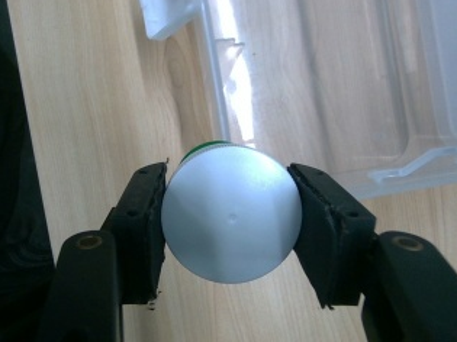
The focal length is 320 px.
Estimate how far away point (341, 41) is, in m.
0.28
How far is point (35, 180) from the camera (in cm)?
34.7
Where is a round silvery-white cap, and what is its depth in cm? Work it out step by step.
Pixel: (231, 207)
Opposite edges: (169, 187), (293, 242)
Apparent span = √((293 − 169)² + (242 − 187)²) = 136 px
Real span ≈ 3.8 cm
Distance = focal length × real span / apparent span = 320 × 3.8 / 136 = 8.9 cm
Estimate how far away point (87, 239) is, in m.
0.07
